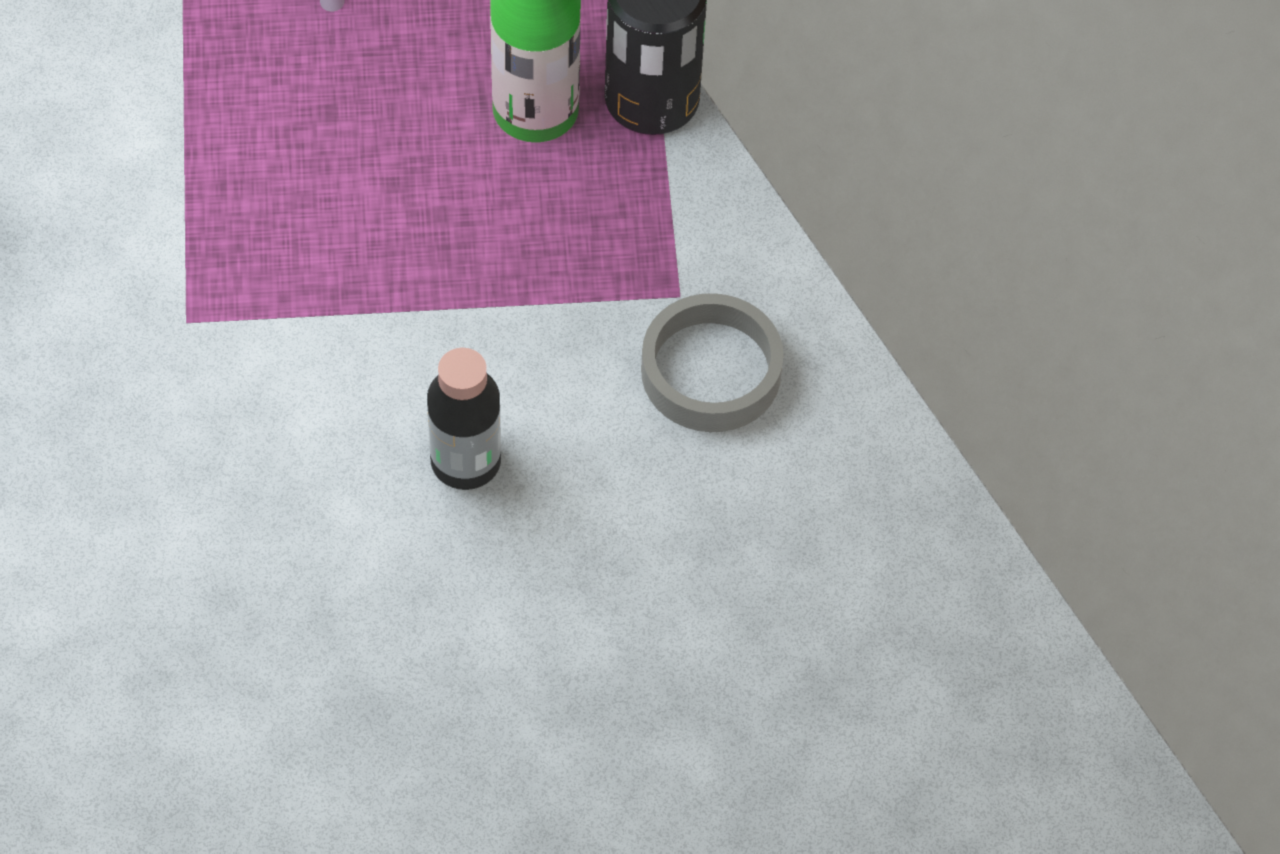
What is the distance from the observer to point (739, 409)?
2.103 m

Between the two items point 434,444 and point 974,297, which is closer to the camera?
point 434,444

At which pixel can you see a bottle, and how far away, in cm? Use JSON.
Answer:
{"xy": [464, 421], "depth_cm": 202.5}

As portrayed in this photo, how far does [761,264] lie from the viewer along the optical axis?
2190mm

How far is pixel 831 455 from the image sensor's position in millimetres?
2116

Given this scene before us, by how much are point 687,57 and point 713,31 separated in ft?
3.007

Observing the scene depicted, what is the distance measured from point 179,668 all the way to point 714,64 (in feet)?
3.940

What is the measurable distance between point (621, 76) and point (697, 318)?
176 mm

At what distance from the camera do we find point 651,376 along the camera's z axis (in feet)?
6.937

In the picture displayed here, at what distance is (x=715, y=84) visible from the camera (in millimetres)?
3049

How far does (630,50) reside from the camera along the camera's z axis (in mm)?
2163

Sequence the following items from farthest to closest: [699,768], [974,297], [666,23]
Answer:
[974,297] → [666,23] → [699,768]

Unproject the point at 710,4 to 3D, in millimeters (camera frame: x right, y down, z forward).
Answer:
(67, -402, 3097)

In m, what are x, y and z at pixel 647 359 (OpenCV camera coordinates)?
(0.005, -0.044, 2.121)

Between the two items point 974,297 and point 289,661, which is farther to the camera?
point 974,297

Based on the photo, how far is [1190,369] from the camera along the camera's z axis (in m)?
2.902

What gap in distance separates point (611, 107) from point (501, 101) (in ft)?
0.257

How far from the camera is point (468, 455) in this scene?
205.7 cm
